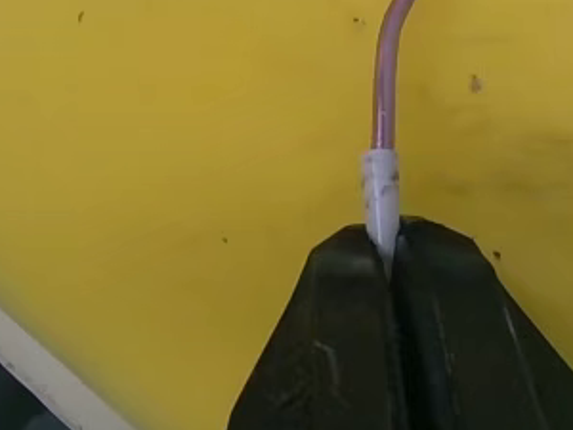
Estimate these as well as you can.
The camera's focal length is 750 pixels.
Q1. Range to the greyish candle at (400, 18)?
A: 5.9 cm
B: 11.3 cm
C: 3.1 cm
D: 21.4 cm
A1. B

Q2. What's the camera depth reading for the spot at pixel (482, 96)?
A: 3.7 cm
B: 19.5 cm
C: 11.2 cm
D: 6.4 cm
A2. C

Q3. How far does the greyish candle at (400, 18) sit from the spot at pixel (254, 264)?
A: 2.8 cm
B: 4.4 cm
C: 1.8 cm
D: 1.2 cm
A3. B

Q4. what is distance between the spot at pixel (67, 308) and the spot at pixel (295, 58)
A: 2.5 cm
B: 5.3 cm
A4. B

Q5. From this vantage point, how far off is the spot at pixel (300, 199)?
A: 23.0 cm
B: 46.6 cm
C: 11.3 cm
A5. C

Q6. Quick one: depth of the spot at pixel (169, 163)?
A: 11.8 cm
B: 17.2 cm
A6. A

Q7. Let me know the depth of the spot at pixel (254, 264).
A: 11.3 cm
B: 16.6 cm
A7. A

